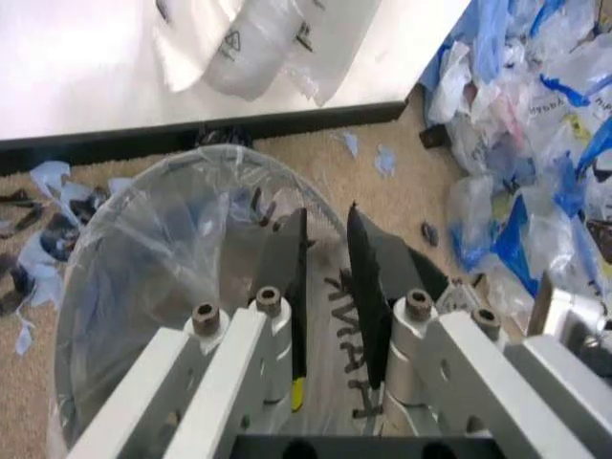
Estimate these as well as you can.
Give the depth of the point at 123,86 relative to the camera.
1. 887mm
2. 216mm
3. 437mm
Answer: 3. 437mm
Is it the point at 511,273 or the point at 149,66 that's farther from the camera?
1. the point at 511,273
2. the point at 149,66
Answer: 1. the point at 511,273
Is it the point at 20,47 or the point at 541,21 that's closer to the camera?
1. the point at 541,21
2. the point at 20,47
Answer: 2. the point at 20,47
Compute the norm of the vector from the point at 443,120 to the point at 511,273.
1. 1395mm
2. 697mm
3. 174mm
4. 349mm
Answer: 4. 349mm
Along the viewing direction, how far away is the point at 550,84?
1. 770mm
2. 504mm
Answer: 1. 770mm
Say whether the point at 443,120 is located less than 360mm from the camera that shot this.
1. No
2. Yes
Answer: 1. No
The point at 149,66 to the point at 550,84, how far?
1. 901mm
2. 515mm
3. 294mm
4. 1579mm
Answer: 1. 901mm
